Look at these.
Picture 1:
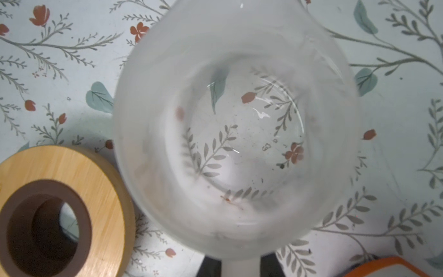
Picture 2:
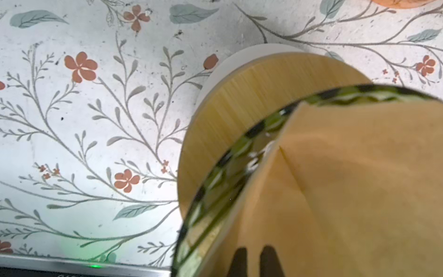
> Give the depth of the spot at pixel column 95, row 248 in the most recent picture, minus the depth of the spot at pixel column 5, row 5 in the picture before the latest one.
6.8 cm.
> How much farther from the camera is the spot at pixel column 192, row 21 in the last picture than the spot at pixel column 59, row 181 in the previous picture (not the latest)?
6.3 cm.
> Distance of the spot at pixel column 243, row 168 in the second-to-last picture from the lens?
Approx. 14.9 cm.
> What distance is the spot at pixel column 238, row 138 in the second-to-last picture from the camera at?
Approx. 15.0 cm.
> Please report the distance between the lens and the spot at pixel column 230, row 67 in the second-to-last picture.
Approx. 15.5 cm.
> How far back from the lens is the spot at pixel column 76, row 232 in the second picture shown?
Approx. 24.5 cm.
